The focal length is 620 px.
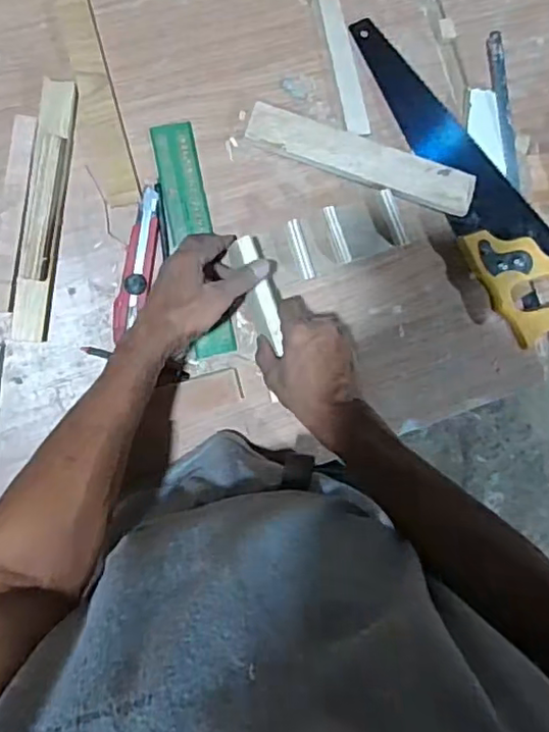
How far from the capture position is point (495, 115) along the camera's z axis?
67.9 cm

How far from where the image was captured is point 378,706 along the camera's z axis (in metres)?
0.280

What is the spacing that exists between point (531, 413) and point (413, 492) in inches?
46.04

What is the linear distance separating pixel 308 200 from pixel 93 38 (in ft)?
0.948

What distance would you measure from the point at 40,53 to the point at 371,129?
37.1 cm

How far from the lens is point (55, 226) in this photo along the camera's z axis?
1.987 feet

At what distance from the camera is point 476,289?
70.9 cm

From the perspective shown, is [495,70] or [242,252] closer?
[242,252]

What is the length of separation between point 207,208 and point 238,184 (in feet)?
0.146

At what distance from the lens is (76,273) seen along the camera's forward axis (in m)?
0.633

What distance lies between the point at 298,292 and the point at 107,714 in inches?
19.26

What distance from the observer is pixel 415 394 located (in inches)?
27.92

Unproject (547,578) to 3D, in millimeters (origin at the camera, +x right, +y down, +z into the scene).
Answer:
(170, 129, 417)

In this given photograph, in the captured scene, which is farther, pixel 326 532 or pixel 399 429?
pixel 399 429

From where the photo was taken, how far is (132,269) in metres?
0.633

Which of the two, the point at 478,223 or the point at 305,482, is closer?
the point at 305,482

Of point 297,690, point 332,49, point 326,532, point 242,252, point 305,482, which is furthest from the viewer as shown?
point 332,49

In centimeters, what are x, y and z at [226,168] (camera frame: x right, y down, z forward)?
(-5.4, -21.9, 65.1)

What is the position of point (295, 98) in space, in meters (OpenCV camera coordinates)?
(0.023, -0.302, 0.657)

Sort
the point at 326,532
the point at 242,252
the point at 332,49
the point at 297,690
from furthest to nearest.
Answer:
the point at 332,49, the point at 242,252, the point at 326,532, the point at 297,690

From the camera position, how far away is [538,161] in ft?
2.362

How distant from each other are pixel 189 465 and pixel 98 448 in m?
0.203

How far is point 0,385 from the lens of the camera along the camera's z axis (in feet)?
2.038
